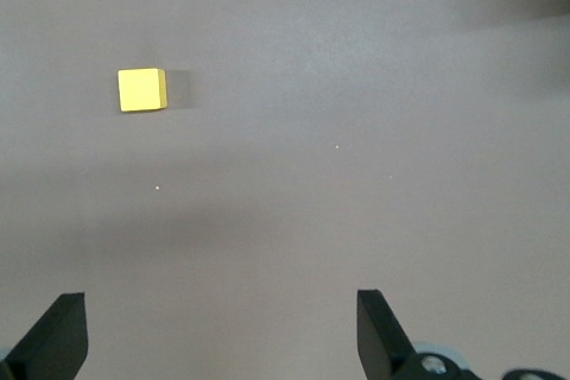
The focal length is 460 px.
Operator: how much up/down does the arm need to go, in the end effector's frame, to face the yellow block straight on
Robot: Shift 0.070 m up to line up.
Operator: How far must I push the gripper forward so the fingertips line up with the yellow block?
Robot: Around 0.407 m to go.
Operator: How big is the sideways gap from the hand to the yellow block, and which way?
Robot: Estimate: 0.118 m left.
